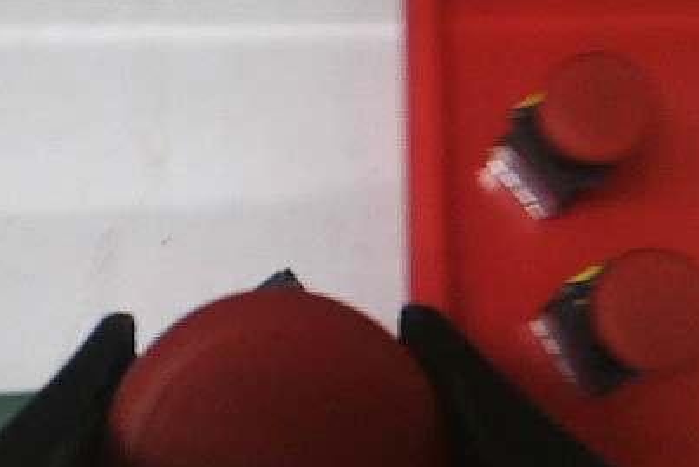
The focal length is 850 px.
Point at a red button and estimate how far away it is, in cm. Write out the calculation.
Location: (654, 302)
Opposite edges: (657, 250), (657, 372)
Span in pixels = 372 - 250 = 122 px
Actual span: about 3.6 cm
Depth = focal length * actual span / span in pixels = 850 * 3.6 / 122 = 25.1 cm
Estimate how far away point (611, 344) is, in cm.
25.9
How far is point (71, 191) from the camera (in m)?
0.360
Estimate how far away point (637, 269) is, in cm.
26.1
